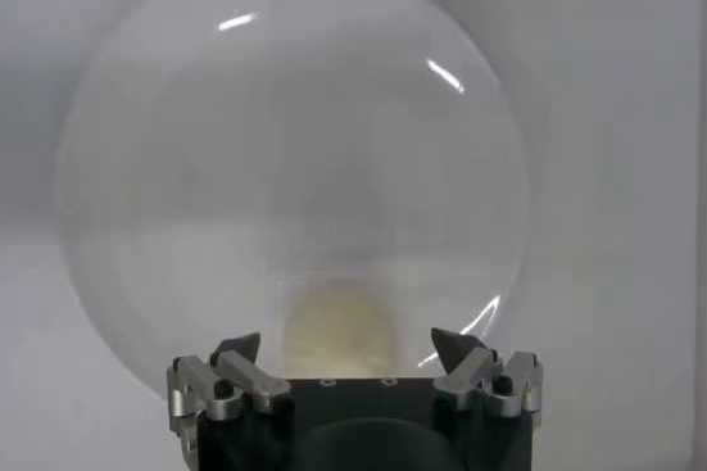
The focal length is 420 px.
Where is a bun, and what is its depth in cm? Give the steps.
Location: (340, 330)
Endpoints: (284, 331), (395, 331)
Apparent span = 395 − 284 = 111 px
Actual span ≈ 8.3 cm
Distance from the camera = focal length × actual span ÷ apparent span = 420 × 8.3 ÷ 111 = 31.4 cm
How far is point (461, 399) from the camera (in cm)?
14.8
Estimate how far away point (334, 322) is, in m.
0.309
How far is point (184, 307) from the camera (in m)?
0.290
